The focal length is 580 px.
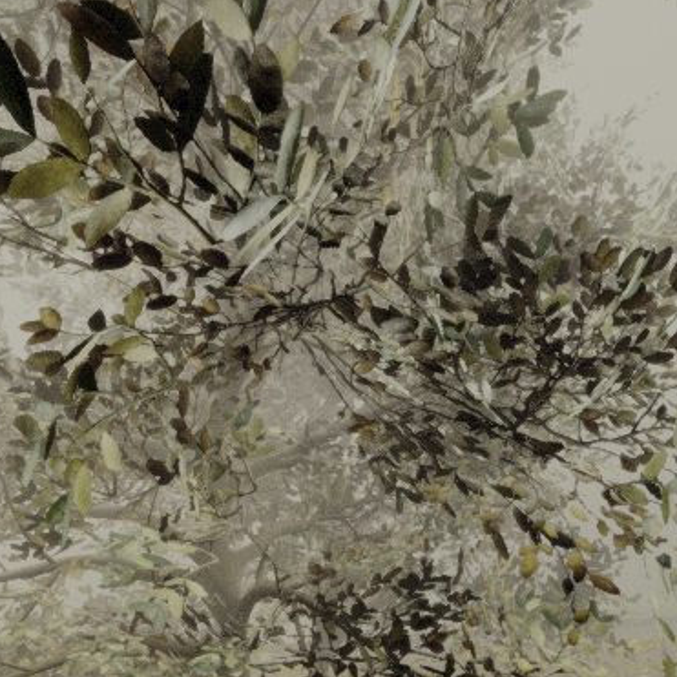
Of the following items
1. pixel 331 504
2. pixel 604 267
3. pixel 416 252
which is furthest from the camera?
pixel 331 504

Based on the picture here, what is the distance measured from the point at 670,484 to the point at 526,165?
7.17m

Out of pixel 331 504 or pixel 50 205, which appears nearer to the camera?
pixel 50 205

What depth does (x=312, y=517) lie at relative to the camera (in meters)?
8.06

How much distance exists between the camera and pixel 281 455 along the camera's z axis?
25.1 feet

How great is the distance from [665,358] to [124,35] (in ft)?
8.54

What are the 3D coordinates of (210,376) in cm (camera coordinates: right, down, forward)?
(-103, 34, 463)

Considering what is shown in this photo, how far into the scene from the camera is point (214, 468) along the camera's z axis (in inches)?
153

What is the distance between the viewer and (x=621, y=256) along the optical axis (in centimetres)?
286

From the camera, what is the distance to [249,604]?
6087 mm

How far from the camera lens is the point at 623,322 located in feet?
8.45

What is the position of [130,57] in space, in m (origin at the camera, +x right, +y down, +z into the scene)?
(-0.41, -0.53, 1.22)

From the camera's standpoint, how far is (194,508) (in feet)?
11.7

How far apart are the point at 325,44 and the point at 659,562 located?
4283 millimetres

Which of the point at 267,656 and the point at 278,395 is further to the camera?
the point at 278,395

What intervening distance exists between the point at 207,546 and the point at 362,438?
5098 millimetres

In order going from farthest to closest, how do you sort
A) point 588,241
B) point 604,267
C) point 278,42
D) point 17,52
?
point 278,42
point 588,241
point 604,267
point 17,52

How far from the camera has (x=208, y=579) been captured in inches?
274

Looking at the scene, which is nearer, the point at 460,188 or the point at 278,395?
the point at 460,188

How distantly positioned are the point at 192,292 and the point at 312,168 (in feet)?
3.53

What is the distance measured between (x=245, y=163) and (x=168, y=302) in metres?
0.67

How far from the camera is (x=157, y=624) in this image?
295 cm

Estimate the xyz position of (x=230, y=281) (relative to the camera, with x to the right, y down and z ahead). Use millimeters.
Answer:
(-376, -176, 2043)
